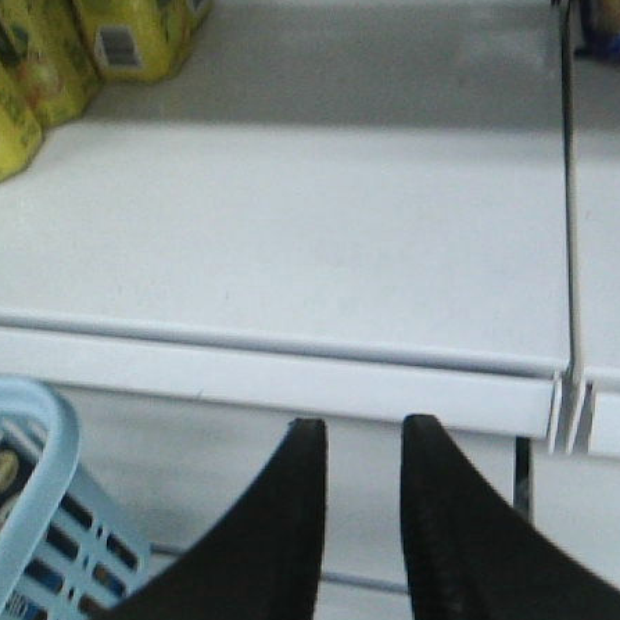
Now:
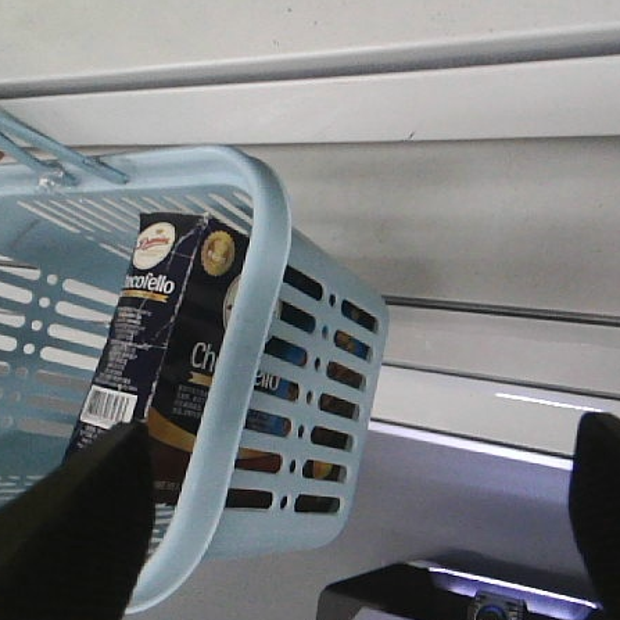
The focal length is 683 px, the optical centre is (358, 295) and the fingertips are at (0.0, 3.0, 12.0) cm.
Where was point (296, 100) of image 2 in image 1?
[107, 354]
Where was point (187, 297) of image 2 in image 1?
out of view
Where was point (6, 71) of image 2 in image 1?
out of view
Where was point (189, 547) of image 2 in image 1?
out of view
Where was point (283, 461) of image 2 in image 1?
out of view
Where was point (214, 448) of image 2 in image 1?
out of view
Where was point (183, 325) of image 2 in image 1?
out of view
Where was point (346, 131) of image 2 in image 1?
[143, 383]
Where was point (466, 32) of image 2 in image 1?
[253, 328]
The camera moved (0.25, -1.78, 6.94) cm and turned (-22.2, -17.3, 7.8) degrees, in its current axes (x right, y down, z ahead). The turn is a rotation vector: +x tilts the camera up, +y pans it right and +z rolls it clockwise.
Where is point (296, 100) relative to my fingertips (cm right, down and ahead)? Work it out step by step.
Same point in image 1: (107, 354)
Lens distortion: small, but the shift is too small to rely on once the turn is undone
Depth by eye ≈ 24.6 cm
Right of the camera = (x - centre x) × depth / focal length = (296 - 358) × 24.6 / 683 = -2.2 cm
Down from the camera = (y - centre y) × depth / focal length = (100 - 295) × 24.6 / 683 = -7.0 cm
From the fingertips = (right, down, depth) - fingertips = (-2.2, -7.0, 24.6) - (0.0, 3.0, 12.0) = (-2.2, -10.0, 12.6) cm
Between the fingers? no
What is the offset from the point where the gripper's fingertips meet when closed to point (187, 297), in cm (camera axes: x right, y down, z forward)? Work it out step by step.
Same point in image 1: out of view, so can't triangulate
Depth by eye ≈ 27.7 cm
Right of the camera = (x - centre x) × depth / focal length = (187 - 358) × 27.7 / 683 = -6.9 cm
Down from the camera = (y - centre y) × depth / focal length = (297 - 295) × 27.7 / 683 = 0.1 cm
From the fingertips = (right, down, depth) - fingertips = (-6.9, 0.1, 27.7) - (0.0, 3.0, 12.0) = (-6.9, -2.9, 15.7) cm
Between the fingers? no
